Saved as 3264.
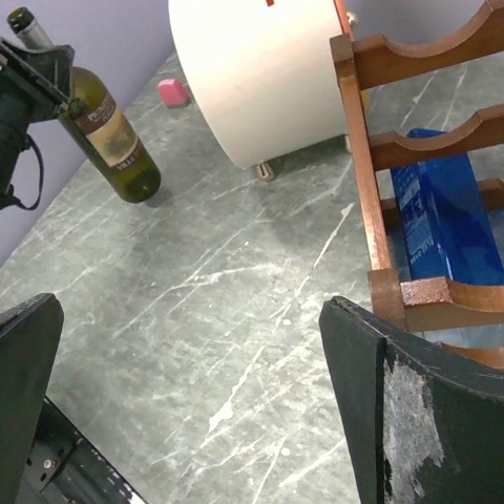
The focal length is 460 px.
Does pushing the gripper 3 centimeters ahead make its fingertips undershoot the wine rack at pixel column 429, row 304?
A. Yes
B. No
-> A
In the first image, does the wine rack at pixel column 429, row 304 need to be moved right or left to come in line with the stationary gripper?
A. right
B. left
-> B
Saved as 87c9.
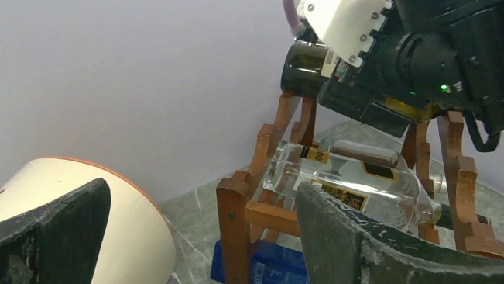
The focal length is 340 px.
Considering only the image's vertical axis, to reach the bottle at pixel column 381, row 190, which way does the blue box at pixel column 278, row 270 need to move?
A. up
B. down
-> A
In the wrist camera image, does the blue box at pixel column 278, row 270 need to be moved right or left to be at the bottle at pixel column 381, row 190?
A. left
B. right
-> B
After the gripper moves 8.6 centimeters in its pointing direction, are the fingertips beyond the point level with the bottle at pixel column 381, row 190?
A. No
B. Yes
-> A
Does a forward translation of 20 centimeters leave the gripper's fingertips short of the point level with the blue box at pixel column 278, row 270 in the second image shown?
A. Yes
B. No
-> B
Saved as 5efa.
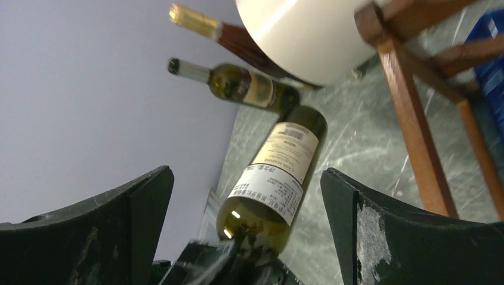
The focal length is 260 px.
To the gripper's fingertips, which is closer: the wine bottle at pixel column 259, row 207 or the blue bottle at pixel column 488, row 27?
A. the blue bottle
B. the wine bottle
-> B
